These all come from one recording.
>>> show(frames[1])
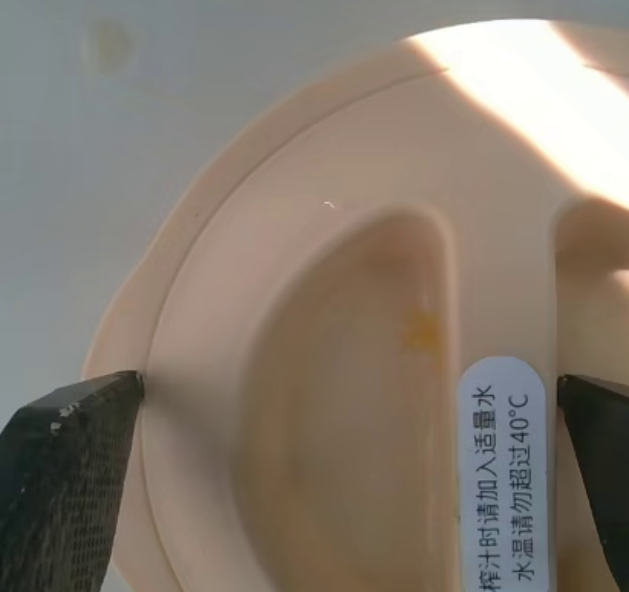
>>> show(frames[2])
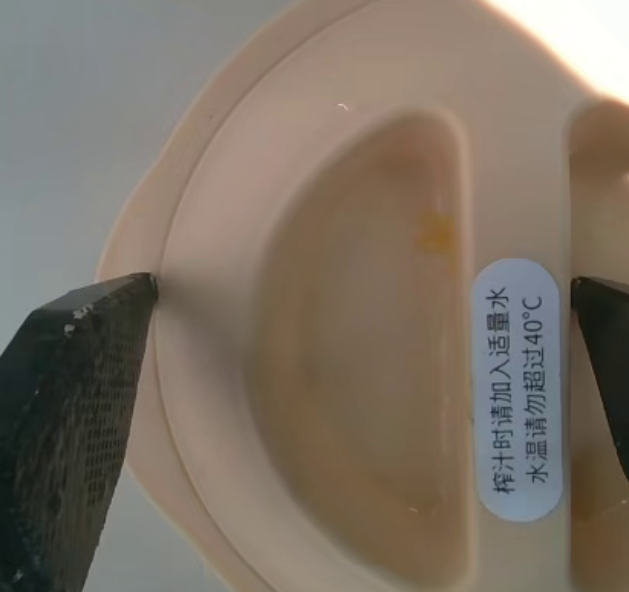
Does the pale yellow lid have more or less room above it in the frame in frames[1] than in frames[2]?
More
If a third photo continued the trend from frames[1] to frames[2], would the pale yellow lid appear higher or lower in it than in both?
Higher
